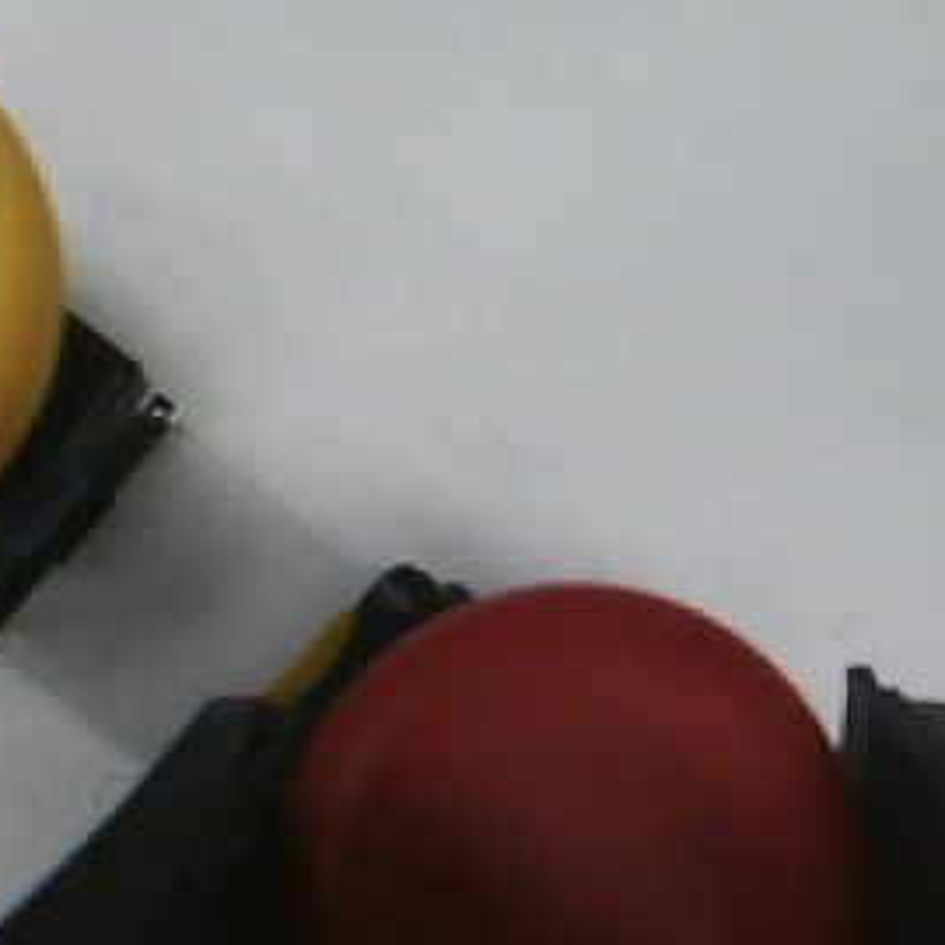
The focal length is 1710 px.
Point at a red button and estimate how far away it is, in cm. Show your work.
Position in the image: (575, 831)
Edge pixels: (295, 906), (859, 906)
Apparent size = 859 - 295 = 564 px
True size ≈ 3.5 cm
Depth = focal length × true size / apparent size = 1710 × 3.5 / 564 = 10.6 cm
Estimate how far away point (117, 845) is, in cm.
9.6
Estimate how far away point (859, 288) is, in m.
0.20
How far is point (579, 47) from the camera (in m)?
0.19
